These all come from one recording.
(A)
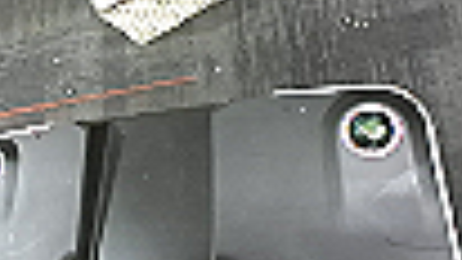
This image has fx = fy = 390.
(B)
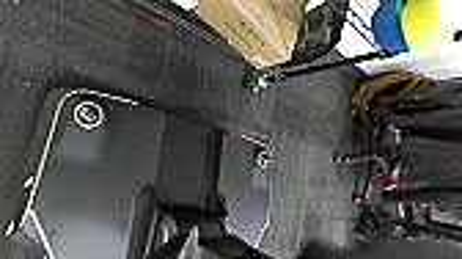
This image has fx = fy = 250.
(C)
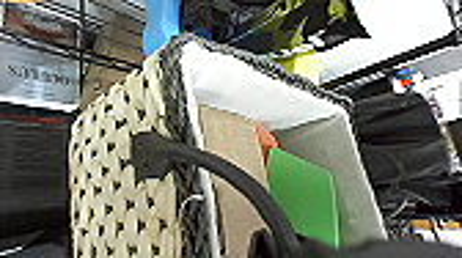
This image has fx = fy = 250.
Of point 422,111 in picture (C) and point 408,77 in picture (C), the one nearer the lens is point 422,111 in picture (C).
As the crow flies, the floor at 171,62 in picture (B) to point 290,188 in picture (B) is 921 millimeters.
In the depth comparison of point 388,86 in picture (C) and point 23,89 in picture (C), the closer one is point 23,89 in picture (C).
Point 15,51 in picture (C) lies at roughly 552 millimeters from the camera.
